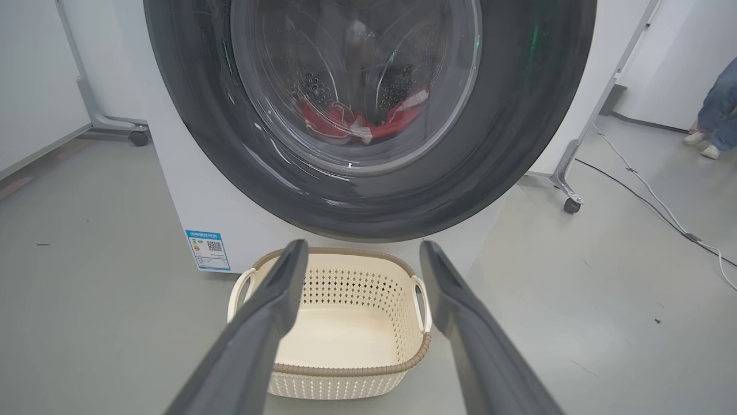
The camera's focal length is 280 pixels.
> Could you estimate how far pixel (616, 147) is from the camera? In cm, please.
Estimated at 159.8 cm.
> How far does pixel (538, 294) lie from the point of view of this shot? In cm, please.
62.3 cm, roughly.
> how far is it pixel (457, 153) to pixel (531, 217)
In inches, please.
Best guess: 25.8 in.
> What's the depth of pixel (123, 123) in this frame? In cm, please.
Approximately 81.4 cm.
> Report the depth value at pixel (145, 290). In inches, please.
It's 19.5 in away.
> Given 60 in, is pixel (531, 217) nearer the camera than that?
yep
